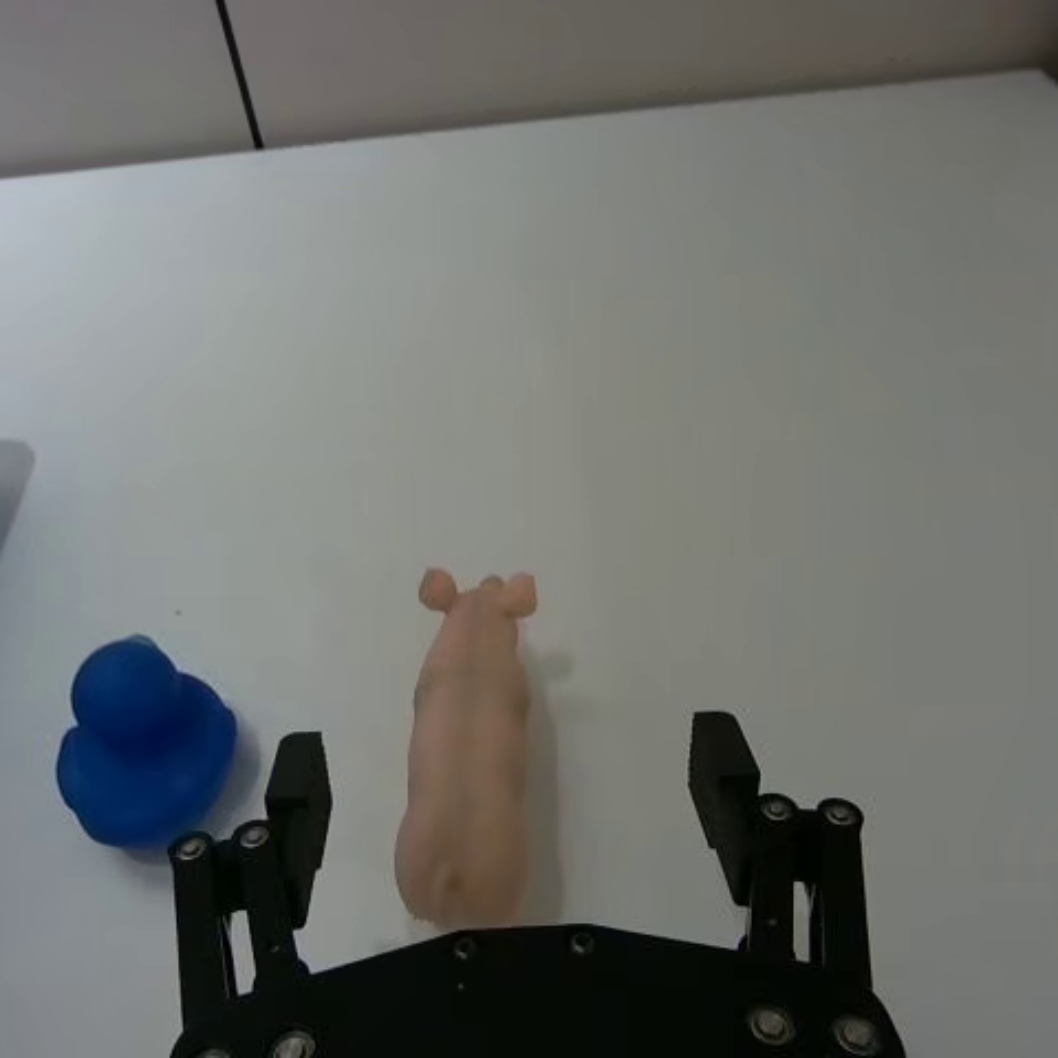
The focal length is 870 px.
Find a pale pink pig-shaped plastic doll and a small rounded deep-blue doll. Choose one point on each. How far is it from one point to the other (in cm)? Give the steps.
Pale pink pig-shaped plastic doll: at (468, 752), depth ≈ 20.7 cm
Small rounded deep-blue doll: at (139, 739), depth ≈ 22.3 cm
Offset in the image plane ≈ 8.5 cm
Depth offset = 22.3 - 20.7 = 1.6 cm
Total distance = sqrt(offset in the image plane^2 + depth offset^2) = sqrt(8.5^2 + 1.6^2) = 8.6 cm
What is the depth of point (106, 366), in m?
0.36
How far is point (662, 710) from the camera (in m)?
0.25
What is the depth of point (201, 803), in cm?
22.8
